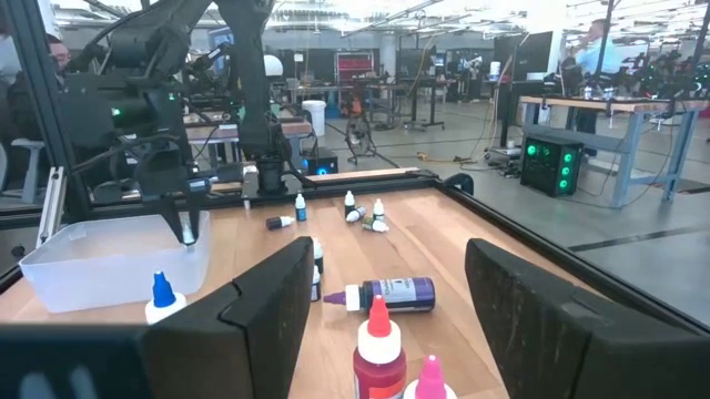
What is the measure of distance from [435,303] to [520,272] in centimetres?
32.5

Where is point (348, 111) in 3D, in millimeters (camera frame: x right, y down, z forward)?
(-74, -1139, 4732)

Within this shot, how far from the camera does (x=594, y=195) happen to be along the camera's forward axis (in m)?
3.215

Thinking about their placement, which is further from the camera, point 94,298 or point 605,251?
point 605,251

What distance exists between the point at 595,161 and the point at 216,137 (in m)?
3.631

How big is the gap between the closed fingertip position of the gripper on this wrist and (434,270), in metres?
0.392

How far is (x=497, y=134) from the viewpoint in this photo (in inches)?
176.55

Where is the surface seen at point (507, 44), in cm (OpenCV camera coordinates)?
(177.4, -177.0, 411.5)

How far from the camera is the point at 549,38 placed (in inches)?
145.80

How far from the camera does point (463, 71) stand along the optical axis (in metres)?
4.806

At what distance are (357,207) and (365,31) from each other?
450.2 cm

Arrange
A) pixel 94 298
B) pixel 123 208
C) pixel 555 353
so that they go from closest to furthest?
1. pixel 555 353
2. pixel 94 298
3. pixel 123 208

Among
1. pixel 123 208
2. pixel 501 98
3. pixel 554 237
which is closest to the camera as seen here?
pixel 123 208

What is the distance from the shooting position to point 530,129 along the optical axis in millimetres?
3673

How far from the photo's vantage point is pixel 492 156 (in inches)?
164.24

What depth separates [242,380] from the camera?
2.43 inches

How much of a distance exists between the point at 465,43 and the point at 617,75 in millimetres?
2173

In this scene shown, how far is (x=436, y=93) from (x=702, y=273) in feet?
12.090

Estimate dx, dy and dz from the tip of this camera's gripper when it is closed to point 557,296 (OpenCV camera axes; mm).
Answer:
(28, 0, -41)

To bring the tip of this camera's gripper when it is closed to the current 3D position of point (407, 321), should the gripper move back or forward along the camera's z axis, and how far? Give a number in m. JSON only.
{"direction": "forward", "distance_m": 0.273}

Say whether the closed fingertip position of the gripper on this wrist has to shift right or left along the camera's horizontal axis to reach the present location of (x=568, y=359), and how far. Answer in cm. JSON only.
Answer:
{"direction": "right", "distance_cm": 2.6}

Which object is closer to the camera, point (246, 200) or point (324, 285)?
point (324, 285)

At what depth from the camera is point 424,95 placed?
16.763ft

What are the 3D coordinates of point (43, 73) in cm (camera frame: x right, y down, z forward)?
(-51.5, -20.5, 58.7)

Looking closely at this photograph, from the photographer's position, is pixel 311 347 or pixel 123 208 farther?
pixel 123 208

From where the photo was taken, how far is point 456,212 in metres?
0.676

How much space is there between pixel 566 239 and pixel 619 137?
1.424 meters
